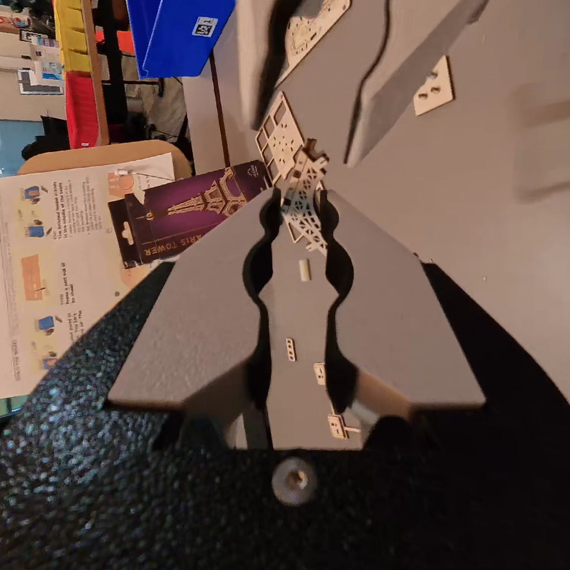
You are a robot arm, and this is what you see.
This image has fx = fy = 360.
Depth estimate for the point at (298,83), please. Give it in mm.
382 mm.

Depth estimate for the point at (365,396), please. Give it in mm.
72 mm.

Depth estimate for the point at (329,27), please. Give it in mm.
319 mm.

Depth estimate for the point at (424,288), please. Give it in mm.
88 mm.

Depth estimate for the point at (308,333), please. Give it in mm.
464 mm.

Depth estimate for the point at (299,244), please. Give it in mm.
444 mm.

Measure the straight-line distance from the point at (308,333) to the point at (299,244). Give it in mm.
About 110 mm apart.

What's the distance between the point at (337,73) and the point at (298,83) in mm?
approx 69 mm

